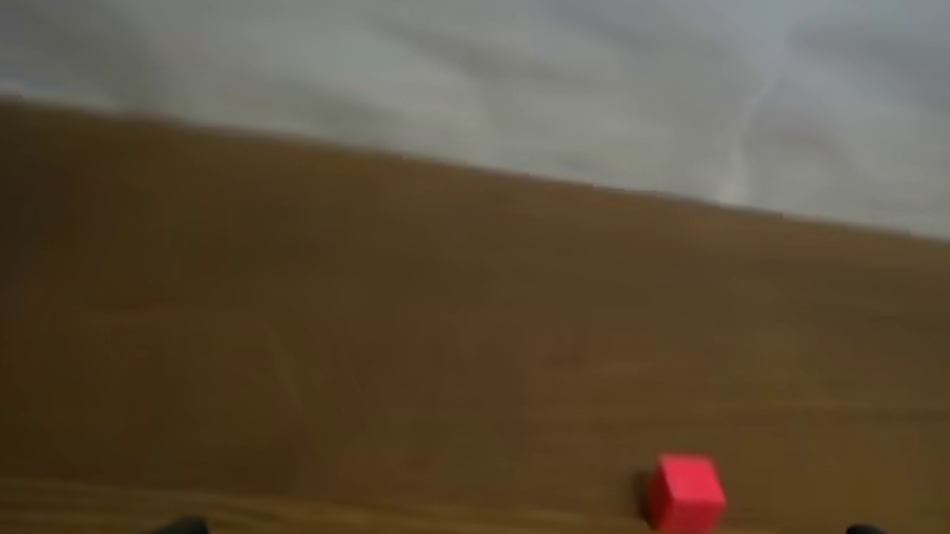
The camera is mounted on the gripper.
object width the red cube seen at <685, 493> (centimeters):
3.4
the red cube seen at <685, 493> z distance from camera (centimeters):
29.8
